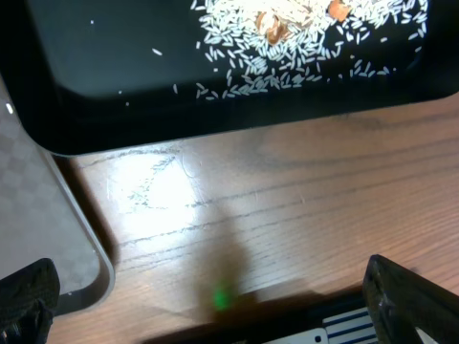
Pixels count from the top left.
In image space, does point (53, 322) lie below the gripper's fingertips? Yes.
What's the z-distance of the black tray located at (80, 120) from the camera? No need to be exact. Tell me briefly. 21 cm from the camera.
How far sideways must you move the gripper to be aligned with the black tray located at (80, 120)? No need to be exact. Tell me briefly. Roughly 9 cm left for the black tray located at (80, 120).
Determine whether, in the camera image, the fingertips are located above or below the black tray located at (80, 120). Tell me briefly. In the camera image, the fingertips are below the black tray located at (80, 120).
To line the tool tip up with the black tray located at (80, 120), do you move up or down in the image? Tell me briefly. Up, in its own frame.
